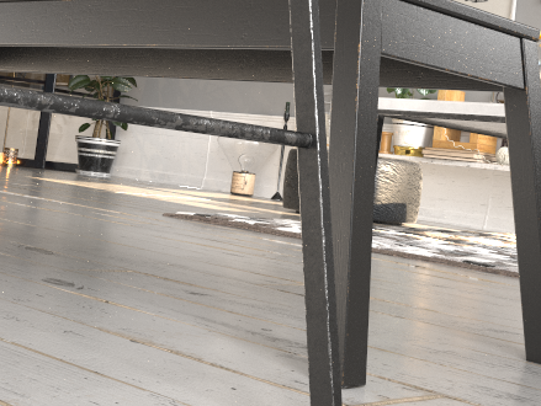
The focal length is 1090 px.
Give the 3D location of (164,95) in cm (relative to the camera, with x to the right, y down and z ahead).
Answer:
(-85, -87, 878)

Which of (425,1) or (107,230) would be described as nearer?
(425,1)

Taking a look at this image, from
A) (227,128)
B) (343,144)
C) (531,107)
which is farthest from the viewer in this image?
(531,107)

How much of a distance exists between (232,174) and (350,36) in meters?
6.96

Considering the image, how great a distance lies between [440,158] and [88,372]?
5.52 m

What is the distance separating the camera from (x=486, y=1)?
666 cm

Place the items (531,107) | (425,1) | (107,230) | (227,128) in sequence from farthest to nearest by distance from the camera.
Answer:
(107,230) → (531,107) → (425,1) → (227,128)

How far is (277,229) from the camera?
3.68m

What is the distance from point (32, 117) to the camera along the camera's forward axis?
8.21m

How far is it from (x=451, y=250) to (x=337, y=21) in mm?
2525

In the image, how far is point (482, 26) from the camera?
141cm

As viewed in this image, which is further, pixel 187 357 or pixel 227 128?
pixel 187 357

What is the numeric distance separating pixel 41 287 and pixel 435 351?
608 mm

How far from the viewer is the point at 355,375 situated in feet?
3.85

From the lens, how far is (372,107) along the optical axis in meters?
1.22

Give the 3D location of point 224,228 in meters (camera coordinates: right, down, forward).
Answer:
(-0.15, 0.08, 3.74)

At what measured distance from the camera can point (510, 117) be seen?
1.49 meters

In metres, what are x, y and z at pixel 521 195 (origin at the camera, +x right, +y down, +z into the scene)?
(0.34, -0.01, 1.49)

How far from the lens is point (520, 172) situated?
4.87 feet

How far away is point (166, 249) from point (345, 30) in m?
1.46

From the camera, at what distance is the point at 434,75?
161 cm

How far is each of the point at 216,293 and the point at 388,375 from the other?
0.64 meters

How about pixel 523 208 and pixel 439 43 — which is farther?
pixel 523 208
